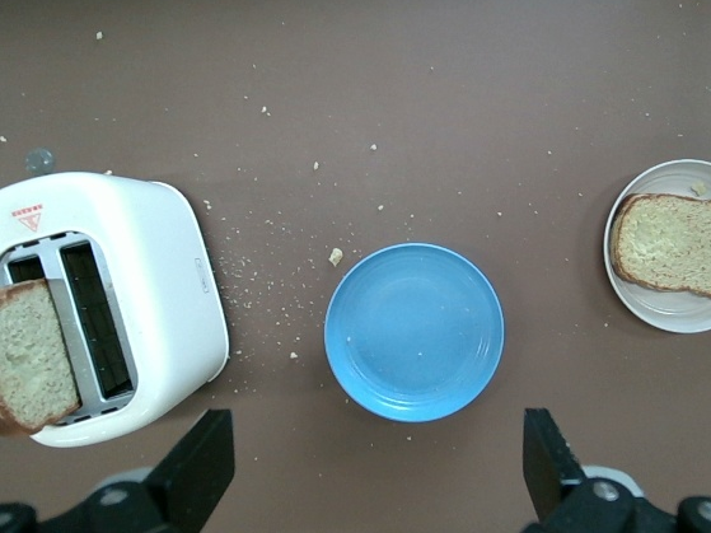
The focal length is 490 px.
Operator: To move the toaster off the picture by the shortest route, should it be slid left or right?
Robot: left
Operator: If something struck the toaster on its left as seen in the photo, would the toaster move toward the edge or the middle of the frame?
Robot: the middle
